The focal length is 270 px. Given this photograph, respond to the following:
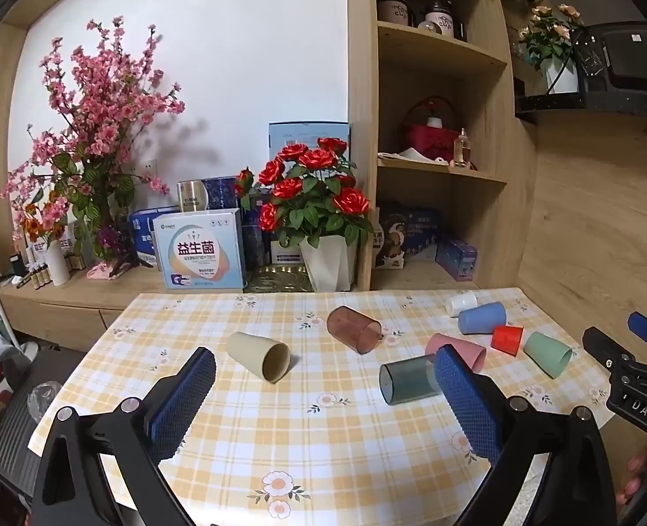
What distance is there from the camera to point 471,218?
854 millimetres

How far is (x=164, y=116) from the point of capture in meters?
0.842

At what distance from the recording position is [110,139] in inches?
19.13

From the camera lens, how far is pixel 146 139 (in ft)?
2.840

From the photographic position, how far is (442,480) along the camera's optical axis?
0.246 m

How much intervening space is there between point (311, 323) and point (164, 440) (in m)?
0.548

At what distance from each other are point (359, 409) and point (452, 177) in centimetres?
93.2

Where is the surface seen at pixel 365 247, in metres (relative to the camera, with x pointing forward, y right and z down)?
(0.699, 0.108, -0.040)

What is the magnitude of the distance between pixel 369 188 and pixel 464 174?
0.267m

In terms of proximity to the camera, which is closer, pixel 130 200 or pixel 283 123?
pixel 283 123

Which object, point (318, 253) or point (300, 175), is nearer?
point (300, 175)

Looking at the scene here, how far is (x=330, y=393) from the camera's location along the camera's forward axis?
1.350ft

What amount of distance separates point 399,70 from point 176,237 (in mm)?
950

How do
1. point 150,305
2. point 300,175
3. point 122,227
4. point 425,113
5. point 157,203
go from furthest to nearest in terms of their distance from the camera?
point 157,203
point 122,227
point 425,113
point 150,305
point 300,175

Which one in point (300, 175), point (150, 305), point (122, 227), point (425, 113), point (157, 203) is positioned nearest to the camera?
point (300, 175)

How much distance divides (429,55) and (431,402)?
0.912 meters

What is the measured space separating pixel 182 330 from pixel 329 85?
36.41 inches

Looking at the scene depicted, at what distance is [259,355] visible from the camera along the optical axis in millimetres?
408

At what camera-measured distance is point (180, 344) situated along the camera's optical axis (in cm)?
50.4

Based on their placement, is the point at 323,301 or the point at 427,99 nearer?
the point at 323,301

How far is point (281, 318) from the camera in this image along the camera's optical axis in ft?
2.028

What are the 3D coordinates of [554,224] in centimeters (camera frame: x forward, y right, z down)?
(56.8, 66.8, -11.5)

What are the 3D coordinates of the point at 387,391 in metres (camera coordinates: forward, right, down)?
(0.378, 0.100, 0.197)
